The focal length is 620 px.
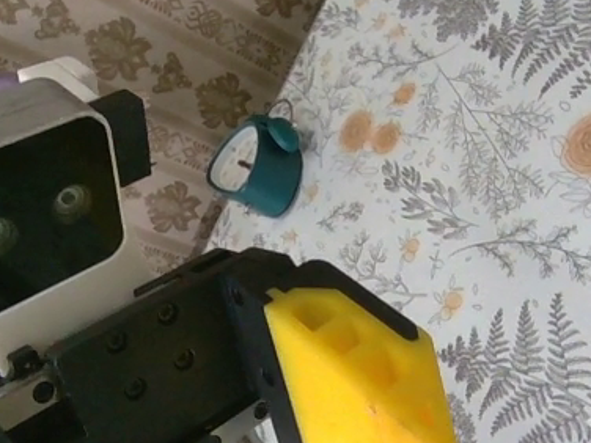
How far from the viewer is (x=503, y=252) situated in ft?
1.324

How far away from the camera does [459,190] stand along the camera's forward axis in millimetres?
445

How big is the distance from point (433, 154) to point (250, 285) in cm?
33.8

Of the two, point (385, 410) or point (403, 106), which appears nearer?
point (385, 410)

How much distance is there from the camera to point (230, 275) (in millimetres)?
170

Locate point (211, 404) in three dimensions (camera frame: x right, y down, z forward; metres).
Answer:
(-0.025, 0.053, 0.175)

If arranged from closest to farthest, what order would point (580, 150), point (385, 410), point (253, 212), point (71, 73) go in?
point (385, 410) < point (71, 73) < point (580, 150) < point (253, 212)

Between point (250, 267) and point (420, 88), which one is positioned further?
point (420, 88)

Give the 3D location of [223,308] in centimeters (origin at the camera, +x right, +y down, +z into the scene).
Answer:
(-2.1, 2.5, 17.4)

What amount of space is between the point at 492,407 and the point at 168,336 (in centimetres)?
27.3

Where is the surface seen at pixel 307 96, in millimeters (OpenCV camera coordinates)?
(11, -125, 629)

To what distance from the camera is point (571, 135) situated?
15.49 inches

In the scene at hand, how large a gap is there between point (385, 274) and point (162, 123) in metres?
0.352

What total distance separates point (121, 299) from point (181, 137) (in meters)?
0.572

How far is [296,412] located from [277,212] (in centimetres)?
43.7

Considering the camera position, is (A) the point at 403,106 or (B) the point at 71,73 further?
(A) the point at 403,106

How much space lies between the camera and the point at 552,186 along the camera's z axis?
0.393 meters

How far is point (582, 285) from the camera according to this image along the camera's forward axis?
359 mm

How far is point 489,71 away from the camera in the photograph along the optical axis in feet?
1.507

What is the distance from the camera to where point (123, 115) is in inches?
5.72

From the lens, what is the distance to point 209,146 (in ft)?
2.431

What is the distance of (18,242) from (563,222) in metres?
0.334

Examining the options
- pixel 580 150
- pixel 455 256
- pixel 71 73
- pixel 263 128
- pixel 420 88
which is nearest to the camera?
pixel 71 73
